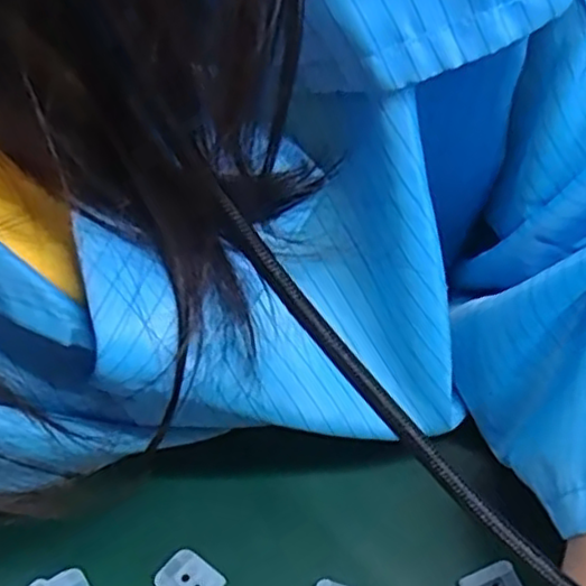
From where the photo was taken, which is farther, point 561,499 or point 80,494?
point 80,494

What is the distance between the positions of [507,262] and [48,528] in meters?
0.173

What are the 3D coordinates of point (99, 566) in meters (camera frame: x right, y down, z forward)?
(-0.063, 0.090, 0.241)

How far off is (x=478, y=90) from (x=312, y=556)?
0.517ft

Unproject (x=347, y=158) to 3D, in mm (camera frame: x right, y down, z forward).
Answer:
(15, -34, 194)

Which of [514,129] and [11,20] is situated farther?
[514,129]

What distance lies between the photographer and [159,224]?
0.611ft

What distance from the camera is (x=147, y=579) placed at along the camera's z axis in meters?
0.239

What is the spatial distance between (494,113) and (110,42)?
0.098 meters

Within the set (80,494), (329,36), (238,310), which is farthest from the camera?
(80,494)

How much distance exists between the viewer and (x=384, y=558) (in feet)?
0.798

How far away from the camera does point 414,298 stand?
0.672 ft

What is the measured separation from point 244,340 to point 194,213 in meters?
0.035

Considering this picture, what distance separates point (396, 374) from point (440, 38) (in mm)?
100

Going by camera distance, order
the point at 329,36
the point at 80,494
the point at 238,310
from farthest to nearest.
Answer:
the point at 80,494
the point at 238,310
the point at 329,36

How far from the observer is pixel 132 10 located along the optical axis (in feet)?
0.541

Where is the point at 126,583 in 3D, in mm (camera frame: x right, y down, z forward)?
(-54, 95, 238)

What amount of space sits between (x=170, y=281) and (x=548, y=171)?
106mm

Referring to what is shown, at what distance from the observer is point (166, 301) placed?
186mm

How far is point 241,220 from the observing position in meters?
0.175

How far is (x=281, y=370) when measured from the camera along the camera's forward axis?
206mm

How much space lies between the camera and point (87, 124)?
0.182m
